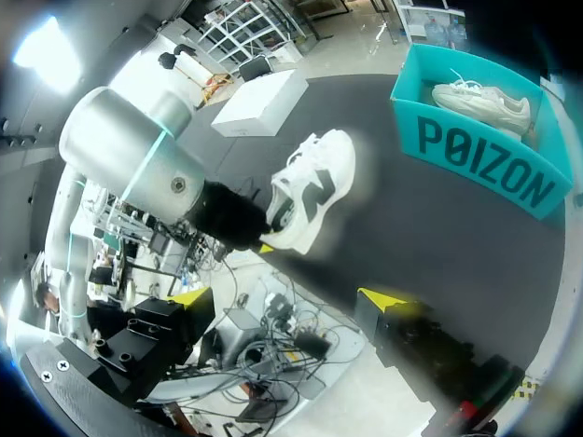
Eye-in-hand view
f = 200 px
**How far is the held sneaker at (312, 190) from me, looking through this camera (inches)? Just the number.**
13.8

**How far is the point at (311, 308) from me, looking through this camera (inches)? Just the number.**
40.3

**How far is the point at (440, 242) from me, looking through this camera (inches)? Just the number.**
11.3

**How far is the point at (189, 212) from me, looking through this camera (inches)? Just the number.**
8.6

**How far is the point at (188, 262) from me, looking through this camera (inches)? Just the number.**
77.2

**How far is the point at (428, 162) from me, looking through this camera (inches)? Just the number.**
13.4

